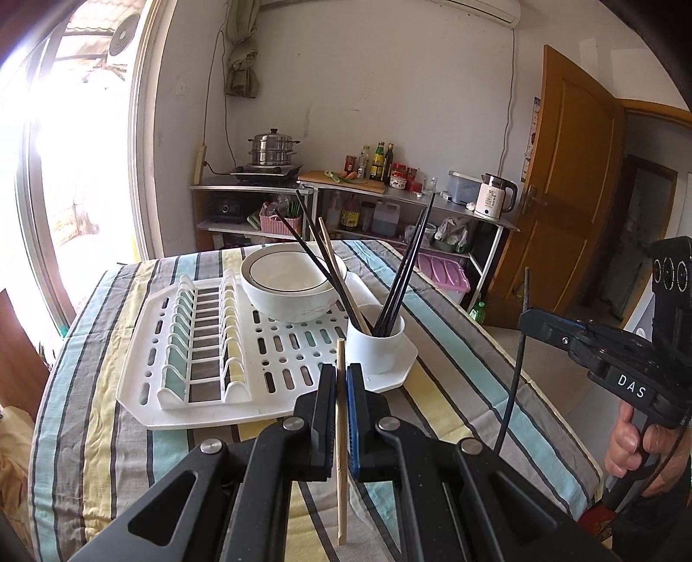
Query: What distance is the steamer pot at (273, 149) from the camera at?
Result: 1269 mm
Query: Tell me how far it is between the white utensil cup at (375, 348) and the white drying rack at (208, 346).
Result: 224 mm
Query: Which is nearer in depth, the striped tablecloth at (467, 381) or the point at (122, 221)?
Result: the striped tablecloth at (467, 381)
